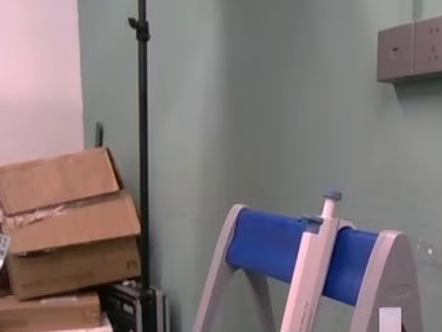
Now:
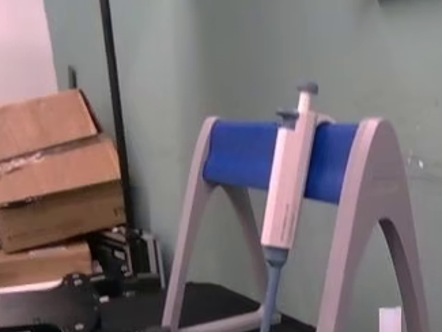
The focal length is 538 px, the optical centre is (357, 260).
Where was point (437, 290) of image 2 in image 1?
out of view
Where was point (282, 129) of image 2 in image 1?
[306, 233]
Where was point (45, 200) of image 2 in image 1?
[62, 252]
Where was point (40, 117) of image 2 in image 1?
[66, 173]
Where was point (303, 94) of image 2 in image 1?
[328, 201]
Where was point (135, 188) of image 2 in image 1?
[151, 247]
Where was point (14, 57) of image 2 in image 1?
[46, 112]
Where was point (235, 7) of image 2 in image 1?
[263, 89]
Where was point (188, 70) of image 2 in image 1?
[212, 140]
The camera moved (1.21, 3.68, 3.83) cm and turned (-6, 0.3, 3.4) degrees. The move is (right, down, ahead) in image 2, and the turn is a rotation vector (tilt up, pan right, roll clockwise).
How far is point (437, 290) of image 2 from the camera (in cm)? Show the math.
In image 1: out of view, so can't triangulate
Estimated depth ≈ 89.6 cm
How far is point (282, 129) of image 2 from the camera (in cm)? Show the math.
In image 1: (306, 233)
Lens distortion: small
Without the rotation = (306, 233) rotated by (6, -0.3, -3.4) degrees = (299, 179)
Parallax in y = 179 − 129 = 50 px
Pixels from centre = 179 − 260 = -81 px
Depth = (focal length × move down − pixels from centre × move ahead) / parallax = (538 × 3.68 − (-81) × 3.83) / 50 = (1979.84 − (-310.23)) / 50 = 2290.07 / 50 = 45.8 cm
